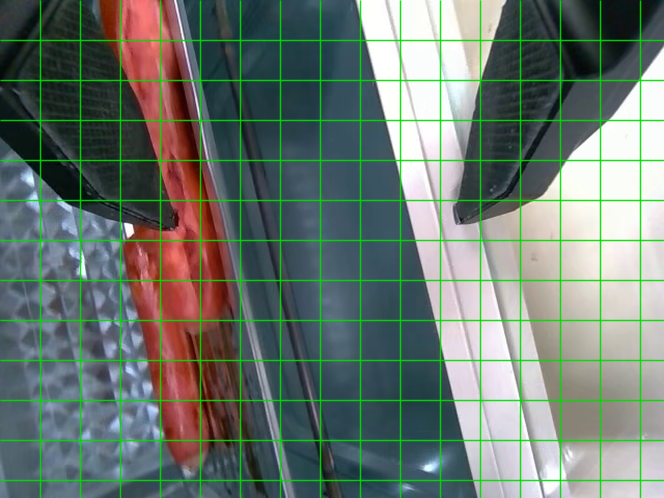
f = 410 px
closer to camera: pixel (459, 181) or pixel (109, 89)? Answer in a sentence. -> That would be pixel (109, 89).
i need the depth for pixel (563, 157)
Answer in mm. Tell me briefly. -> 66 mm, roughly.
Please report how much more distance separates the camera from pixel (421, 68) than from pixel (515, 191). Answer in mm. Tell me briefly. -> by 31 mm
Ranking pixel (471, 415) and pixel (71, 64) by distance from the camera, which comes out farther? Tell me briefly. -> Looks like pixel (471, 415).
